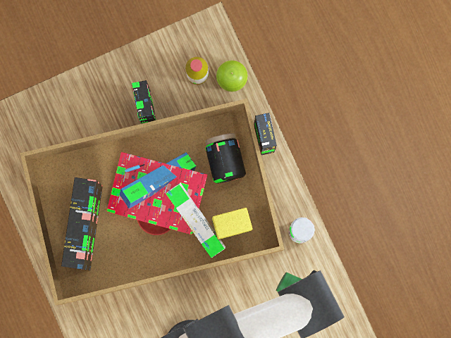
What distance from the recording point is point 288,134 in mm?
4396

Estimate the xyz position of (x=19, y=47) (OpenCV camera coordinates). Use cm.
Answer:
(-69.2, -40.8, 442.6)

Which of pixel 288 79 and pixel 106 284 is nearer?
pixel 106 284

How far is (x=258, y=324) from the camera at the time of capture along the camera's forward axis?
8.936 ft

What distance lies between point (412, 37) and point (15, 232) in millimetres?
1479

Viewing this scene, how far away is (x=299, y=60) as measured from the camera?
442.0cm

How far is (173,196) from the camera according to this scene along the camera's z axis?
339.1 centimetres

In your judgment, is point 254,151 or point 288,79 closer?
point 254,151

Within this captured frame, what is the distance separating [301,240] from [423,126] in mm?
1181

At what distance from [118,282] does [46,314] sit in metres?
0.945

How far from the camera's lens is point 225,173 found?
3407mm

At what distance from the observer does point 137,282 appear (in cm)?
335.0

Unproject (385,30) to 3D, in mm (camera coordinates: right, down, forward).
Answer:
(539, -466, 4429)

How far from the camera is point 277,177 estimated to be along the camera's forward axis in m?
3.496

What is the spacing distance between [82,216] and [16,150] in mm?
321

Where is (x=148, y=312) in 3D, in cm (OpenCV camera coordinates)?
(-20.3, 37.7, 346.2)

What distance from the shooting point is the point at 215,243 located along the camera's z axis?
339.8 centimetres

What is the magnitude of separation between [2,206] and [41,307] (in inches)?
14.15

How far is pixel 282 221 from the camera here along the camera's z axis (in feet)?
11.432

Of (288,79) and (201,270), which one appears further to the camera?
(288,79)

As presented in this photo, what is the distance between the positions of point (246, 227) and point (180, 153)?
0.285 meters
